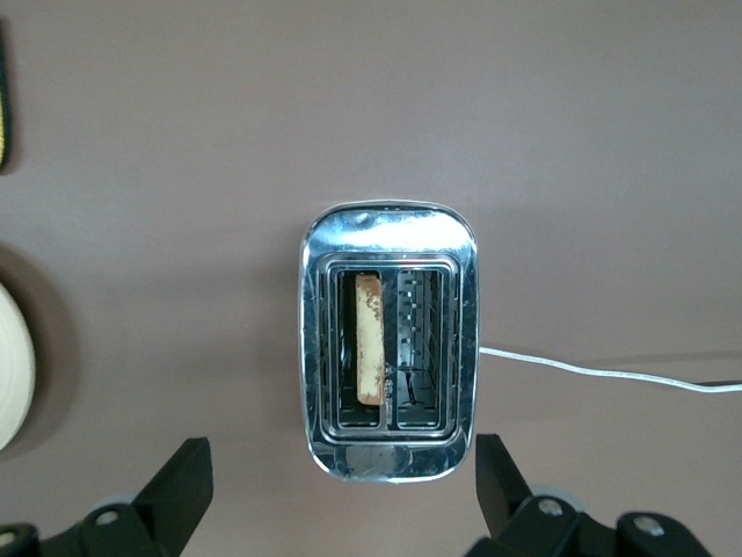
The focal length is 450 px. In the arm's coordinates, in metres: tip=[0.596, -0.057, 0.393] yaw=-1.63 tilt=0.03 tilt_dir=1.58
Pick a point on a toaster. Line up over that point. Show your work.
Toaster: pixel (388, 337)
Spot straight below the gripper: (364, 327)
Gap right in the image ≈ 0.020 m
Gap up in the image ≈ -0.016 m
Image right, in the arm's axes = (cos(yaw), sin(yaw)) = (cos(-1.63), sin(-1.63)) = (-0.059, -0.998)
Image up, in the arm's axes = (-sin(yaw), cos(yaw)) = (0.998, -0.059)
Move = gap right × image right + gap up × image up = 0.020 × (-0.059, -0.998) + (-0.016) × (0.998, -0.059) = (-0.017, -0.019) m
New position = tip + move = (0.596, -0.057) + (-0.017, -0.019) = (0.579, -0.076) m
Distance to move = √((-0.017)² + (-0.019)²) = 0.025 m
Already lined up (within 0.02 m)? 0.025 ≥ 0.02, so no
